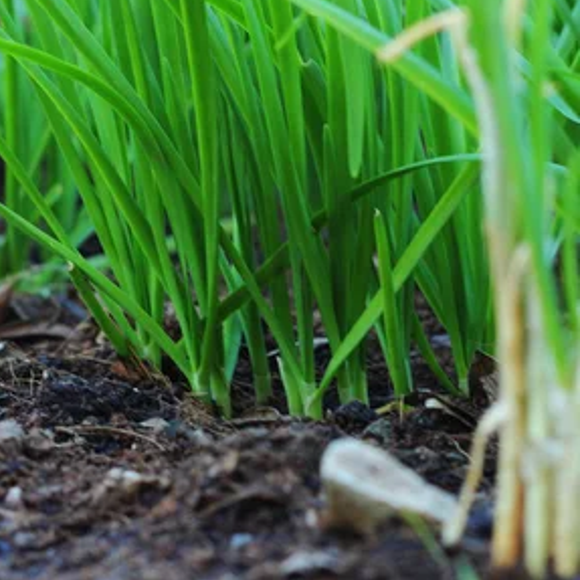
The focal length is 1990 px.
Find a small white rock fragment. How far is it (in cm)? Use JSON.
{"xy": [376, 488], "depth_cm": 59.4}
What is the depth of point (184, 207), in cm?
78.1
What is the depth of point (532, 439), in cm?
55.2
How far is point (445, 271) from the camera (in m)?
0.764
